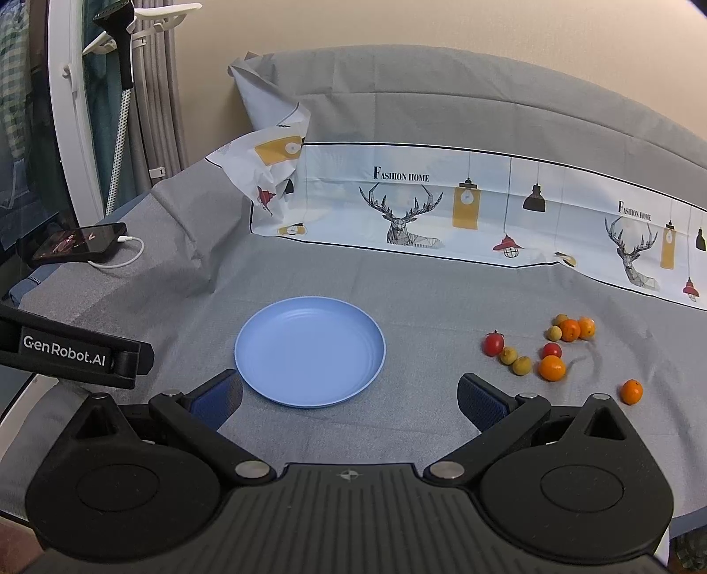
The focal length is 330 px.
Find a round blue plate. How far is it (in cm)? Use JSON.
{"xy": [303, 351], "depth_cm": 43.0}
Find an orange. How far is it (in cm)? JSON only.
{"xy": [551, 367], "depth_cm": 38.4}
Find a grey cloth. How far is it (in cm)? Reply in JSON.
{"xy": [202, 276], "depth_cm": 48.9}
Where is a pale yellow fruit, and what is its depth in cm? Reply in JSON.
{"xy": [509, 353], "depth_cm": 41.2}
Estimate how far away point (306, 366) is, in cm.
41.2
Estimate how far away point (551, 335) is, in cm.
44.9
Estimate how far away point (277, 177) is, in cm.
69.7
